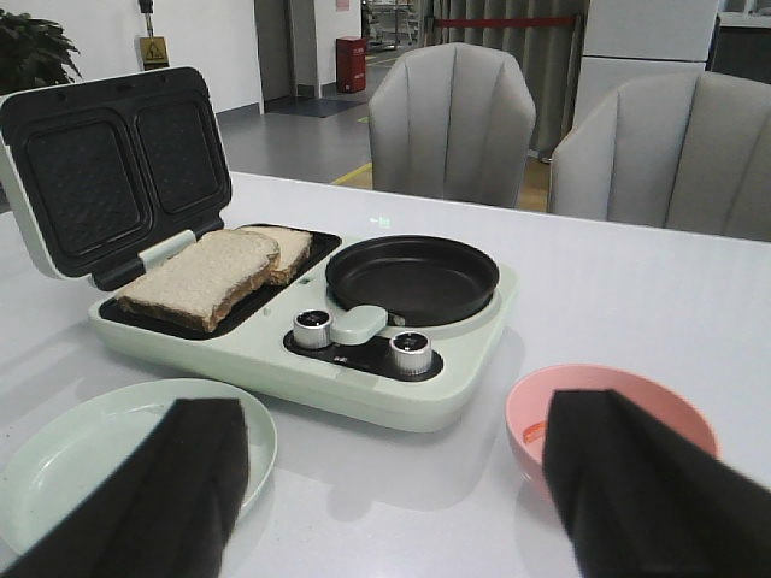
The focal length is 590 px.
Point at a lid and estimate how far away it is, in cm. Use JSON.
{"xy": [113, 165], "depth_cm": 57.7}
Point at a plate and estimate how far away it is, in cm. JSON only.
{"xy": [65, 460], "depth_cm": 43.9}
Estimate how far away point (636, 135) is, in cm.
126.1
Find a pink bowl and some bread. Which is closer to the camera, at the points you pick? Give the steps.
Pink bowl: at (528, 400), depth ~ 43.6 cm
Bread: at (194, 289), depth ~ 52.5 cm
Depths: 43.6 < 52.5
Answer: pink bowl
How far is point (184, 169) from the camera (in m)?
0.663
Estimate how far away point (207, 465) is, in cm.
9.4
